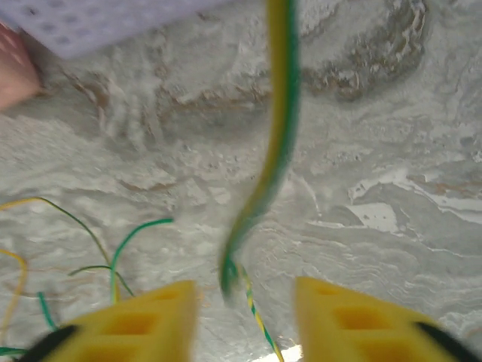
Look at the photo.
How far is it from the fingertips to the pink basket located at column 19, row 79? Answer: I estimate 211 millimeters.
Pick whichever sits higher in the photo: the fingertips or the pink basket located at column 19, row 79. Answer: The pink basket located at column 19, row 79 is higher in the photo.
